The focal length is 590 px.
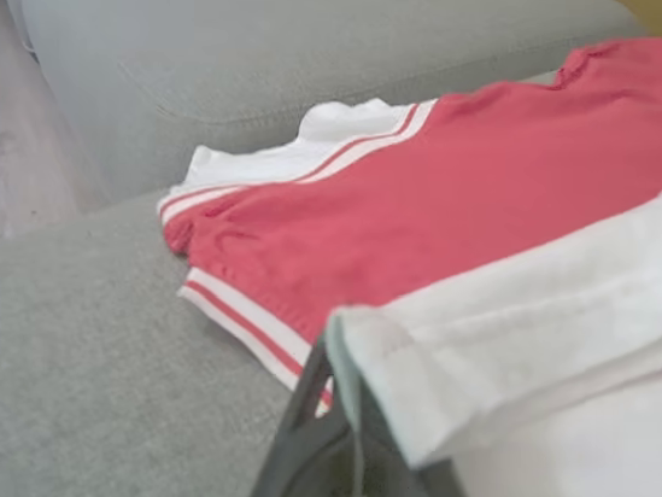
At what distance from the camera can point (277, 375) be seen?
0.530ft

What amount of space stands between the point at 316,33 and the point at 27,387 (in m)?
0.44

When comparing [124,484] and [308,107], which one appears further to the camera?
[308,107]

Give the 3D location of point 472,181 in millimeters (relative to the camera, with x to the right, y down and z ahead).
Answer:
(57, -27, 236)

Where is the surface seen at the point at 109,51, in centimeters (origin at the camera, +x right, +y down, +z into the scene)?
(-22.7, -20.2, 62.7)

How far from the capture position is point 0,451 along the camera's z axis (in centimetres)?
15.0

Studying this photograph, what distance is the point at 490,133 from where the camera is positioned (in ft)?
0.89

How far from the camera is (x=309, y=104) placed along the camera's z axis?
47.1cm

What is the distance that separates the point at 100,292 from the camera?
0.684 ft

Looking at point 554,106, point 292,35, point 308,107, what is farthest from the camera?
point 292,35

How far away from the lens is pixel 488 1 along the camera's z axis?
0.60 meters

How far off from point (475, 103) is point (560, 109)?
4.0 centimetres

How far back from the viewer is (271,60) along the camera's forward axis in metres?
0.50

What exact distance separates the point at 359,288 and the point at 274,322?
0.03 m

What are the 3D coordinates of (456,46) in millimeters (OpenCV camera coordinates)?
(113, -180, 535)

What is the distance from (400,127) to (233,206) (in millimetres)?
105

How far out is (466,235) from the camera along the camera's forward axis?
202 mm

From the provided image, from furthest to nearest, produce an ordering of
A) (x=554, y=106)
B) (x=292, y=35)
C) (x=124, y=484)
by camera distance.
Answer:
1. (x=292, y=35)
2. (x=554, y=106)
3. (x=124, y=484)

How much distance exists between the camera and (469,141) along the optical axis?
0.27 metres

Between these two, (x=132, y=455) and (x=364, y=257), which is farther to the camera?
(x=364, y=257)

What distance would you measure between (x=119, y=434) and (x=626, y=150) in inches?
8.54

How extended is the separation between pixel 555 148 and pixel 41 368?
211 millimetres

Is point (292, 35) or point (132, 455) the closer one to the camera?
point (132, 455)
